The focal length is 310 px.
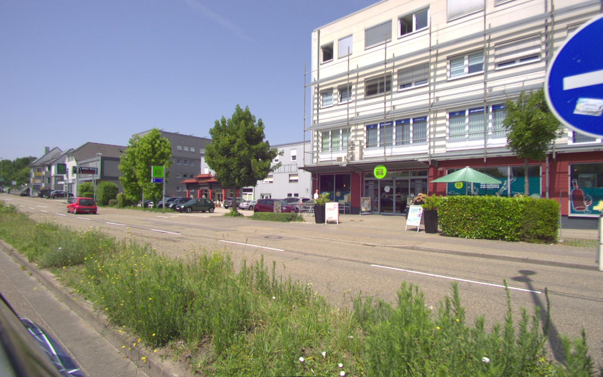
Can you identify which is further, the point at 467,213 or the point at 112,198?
the point at 112,198

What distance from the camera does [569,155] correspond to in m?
14.6

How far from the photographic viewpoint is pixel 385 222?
1716 cm

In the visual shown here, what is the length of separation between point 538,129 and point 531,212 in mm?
2897

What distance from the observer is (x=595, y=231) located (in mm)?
13360

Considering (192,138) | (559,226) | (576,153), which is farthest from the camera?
(192,138)

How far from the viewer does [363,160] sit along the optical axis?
71.2ft

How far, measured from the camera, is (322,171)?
2329 cm

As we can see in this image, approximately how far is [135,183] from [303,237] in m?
26.1

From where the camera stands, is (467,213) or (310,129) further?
(310,129)

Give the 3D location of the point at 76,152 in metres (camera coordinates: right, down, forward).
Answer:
(-48.59, -7.55, 69.22)

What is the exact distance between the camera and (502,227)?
11016 millimetres

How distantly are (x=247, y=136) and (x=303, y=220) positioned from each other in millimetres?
7098

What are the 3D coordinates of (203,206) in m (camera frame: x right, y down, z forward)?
(-8.99, 1.82, 30.23)

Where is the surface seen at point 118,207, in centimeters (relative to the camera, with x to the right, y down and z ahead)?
(-1997, 215, 3502)

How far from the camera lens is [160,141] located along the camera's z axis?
1201 inches

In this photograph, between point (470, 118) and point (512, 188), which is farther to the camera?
point (470, 118)

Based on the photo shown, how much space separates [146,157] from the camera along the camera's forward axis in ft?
95.3

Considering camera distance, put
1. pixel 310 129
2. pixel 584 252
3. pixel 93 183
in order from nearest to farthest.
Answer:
pixel 584 252
pixel 310 129
pixel 93 183

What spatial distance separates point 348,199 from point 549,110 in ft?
42.7

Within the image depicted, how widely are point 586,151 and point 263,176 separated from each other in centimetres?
1665

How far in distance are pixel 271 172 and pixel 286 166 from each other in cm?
2280

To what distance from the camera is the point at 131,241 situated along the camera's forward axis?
10715 mm
